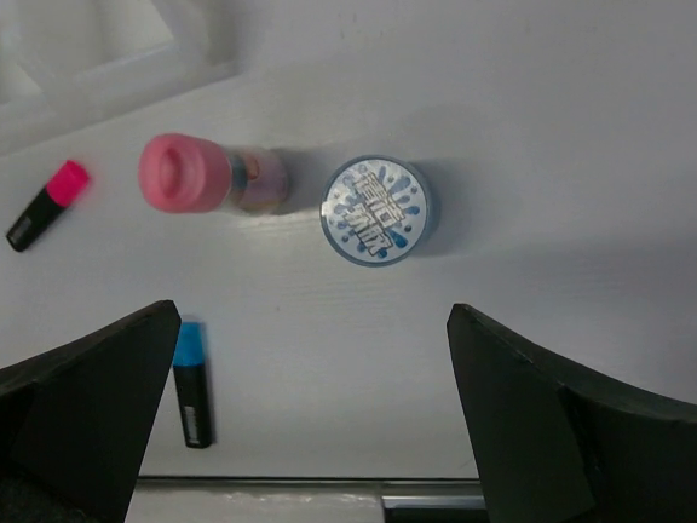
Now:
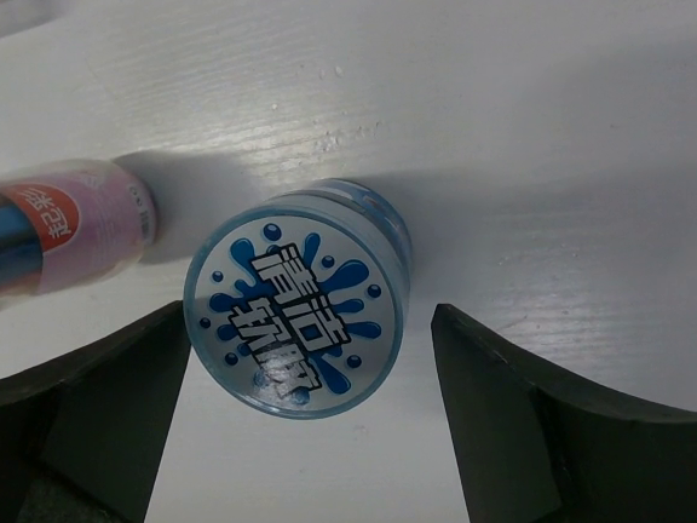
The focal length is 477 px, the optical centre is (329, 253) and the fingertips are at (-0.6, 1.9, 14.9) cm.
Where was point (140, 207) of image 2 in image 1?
[282, 174]
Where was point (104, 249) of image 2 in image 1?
[266, 191]
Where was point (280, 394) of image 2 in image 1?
[371, 253]
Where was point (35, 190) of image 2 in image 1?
[244, 153]
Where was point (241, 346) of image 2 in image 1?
[350, 231]
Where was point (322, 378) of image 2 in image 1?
[392, 240]
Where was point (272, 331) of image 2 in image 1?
[366, 219]
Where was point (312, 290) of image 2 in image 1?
[384, 195]
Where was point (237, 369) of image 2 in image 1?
[349, 244]
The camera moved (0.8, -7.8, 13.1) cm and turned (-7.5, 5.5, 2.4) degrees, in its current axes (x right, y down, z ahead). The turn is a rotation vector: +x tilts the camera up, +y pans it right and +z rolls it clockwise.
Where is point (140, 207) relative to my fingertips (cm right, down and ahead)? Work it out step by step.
Same point in image 1: (282, 174)
Lens distortion: small
Without the rotation = (282, 174) rotated by (7.5, -5.5, -2.4) degrees = (228, 109)
Parallax in y = 109 - 207 = -98 px
Pixels from centre = 109 - 253 = -144 px
Depth = (focal length · move down - pixels from centre · move ahead) / parallax = (477 · (-7.8) - (-144) · 13.1) / (-98) = (-3720.6 - (-1886.4)) / (-98) = -1834.2 / (-98) = 18.7 cm
Right of the camera = (x - centre x) · depth / focal length = (140 - 329) · 18.7 / 477 = -7.4 cm
Down from the camera = (y - centre y) · depth / focal length = (207 - 253) · 18.7 / 477 = -1.8 cm
Offset = (right, down, depth) - fingertips = (-7.4, -1.8, 18.7) - (-0.6, 1.9, 14.9) = (-6.8, -3.7, 3.8) cm
Between the fingers? no
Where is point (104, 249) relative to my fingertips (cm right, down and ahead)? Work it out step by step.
Same point in image 1: (266, 191)
Lens distortion: small
Without the rotation = (266, 191) rotated by (7.5, -5.5, -2.4) degrees = (212, 128)
Parallax in y = 128 - 249 = -121 px
Pixels from centre = 128 - 253 = -125 px
Depth = (focal length · move down - pixels from centre · move ahead) / parallax = (477 · (-7.8) - (-125) · 13.1) / (-121) = (-3720.6 - (-1637.5)) / (-121) = -2083.1 / (-121) = 17.2 cm
Right of the camera = (x - centre x) · depth / focal length = (104 - 329) · 17.2 / 477 = -8.1 cm
Down from the camera = (y - centre y) · depth / focal length = (249 - 253) · 17.2 / 477 = -0.1 cm
Offset = (right, down, depth) - fingertips = (-8.1, -0.1, 17.2) - (-0.6, 1.9, 14.9) = (-7.5, -2.0, 2.3) cm
Between the fingers? no
